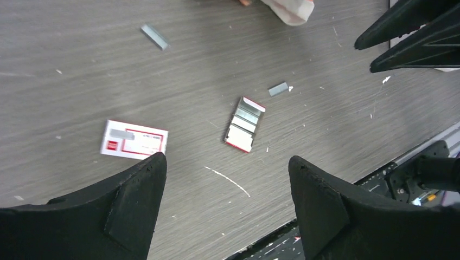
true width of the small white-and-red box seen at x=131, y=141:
3.8 cm
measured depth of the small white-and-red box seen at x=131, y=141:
26.8 cm
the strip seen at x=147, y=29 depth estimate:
29.2 cm
